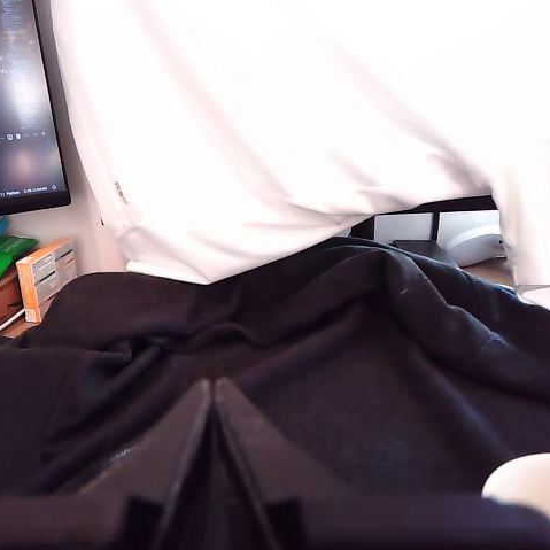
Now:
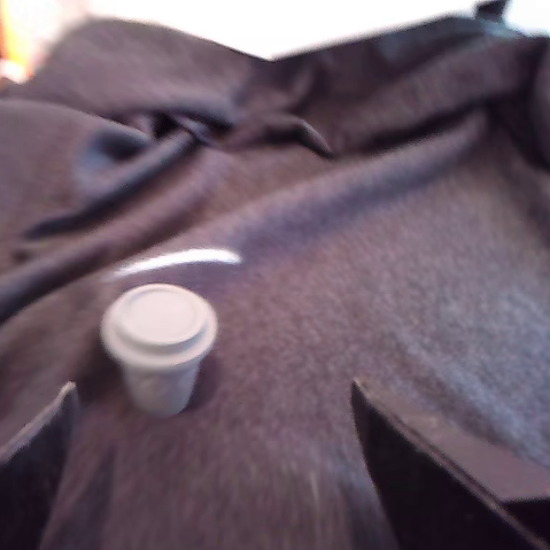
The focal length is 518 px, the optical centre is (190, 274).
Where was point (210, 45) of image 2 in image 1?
[166, 281]
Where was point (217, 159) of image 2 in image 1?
[180, 363]
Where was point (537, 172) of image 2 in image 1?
[407, 341]
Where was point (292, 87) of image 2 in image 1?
[229, 301]
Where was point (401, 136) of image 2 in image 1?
[307, 328]
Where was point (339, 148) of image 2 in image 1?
[267, 341]
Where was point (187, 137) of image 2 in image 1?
[157, 349]
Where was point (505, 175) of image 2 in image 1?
[386, 345]
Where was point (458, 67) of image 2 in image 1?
[335, 277]
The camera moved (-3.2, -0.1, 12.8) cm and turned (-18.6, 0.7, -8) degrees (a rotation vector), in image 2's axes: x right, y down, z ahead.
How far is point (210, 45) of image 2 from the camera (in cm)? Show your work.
Match in image 1: (166, 281)
Lens distortion: small
Without the rotation = (166, 281) rotated by (18.6, -0.7, 8) degrees = (170, 104)
Parallax in y = 104 - 45 = 59 px
Pixels from centre = 104 - 274 = -170 px
Depth = (focal length * move down - pixels from centre * move ahead) / parallax = (518 * (-0.1) - (-170) * 12.8) / 59 = (-51.8 - (-2176)) / 59 = 2124.2 / 59 = 36.0 cm
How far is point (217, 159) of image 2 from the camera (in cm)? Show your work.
Match in image 1: (180, 363)
Lens distortion: small
Without the rotation = (180, 363) rotated by (18.6, -0.7, 8) degrees = (173, 191)
Parallax in x = 173 - 217 = -44 px
Pixels from centre = 173 - 190 = -17 px
Depth = (focal length * move right - pixels from centre * move ahead) / parallax = (518 * (-3.2) - (-17) * 12.8) / (-44) = (-1657.6 - (-217.6)) / (-44) = -1440 / (-44) = 32.7 cm
